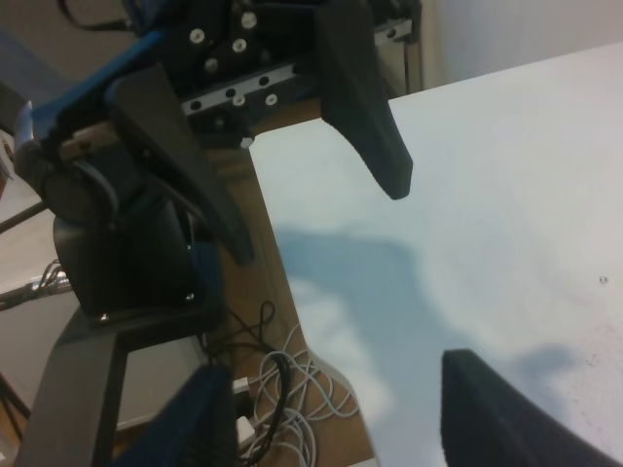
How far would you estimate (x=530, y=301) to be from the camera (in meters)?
0.494

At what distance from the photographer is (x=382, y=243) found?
0.581 meters

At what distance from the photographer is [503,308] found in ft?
1.614

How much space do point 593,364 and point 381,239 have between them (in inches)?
8.72

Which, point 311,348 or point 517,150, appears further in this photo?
point 517,150

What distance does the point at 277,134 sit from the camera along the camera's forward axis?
794mm

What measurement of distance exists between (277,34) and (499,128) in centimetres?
51.9

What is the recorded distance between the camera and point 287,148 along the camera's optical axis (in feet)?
2.495

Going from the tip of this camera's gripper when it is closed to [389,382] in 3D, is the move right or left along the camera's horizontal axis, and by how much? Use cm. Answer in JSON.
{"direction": "right", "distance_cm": 5.5}

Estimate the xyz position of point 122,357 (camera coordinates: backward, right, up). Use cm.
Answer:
(-48.0, -15.4, -9.9)

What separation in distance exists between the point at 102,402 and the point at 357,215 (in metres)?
0.314

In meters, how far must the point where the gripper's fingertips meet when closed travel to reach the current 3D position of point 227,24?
0.188

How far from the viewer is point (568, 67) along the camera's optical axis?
0.824 metres

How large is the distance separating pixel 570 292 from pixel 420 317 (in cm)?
12.6

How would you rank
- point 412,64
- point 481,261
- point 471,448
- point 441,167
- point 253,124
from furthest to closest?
point 412,64, point 441,167, point 481,261, point 253,124, point 471,448

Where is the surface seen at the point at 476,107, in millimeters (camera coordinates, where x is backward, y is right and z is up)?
(-772, 211, 165)

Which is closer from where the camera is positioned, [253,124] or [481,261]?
[253,124]

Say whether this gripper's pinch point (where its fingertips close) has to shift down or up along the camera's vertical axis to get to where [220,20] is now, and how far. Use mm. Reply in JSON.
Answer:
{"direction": "up", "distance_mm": 121}

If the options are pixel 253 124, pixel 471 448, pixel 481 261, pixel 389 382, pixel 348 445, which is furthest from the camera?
pixel 348 445

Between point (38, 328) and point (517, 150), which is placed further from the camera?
point (38, 328)

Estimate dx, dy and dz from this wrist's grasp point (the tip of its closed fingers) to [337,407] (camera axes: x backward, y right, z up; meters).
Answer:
(-1.150, 0.048, -0.338)

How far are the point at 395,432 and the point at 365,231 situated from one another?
0.234 metres

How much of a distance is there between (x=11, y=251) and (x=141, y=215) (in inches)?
25.59

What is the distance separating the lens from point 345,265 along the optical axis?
1.849ft

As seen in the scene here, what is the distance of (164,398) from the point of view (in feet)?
4.093

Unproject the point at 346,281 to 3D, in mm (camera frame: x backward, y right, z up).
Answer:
(-545, 30, -43)

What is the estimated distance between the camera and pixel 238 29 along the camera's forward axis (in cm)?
25.8
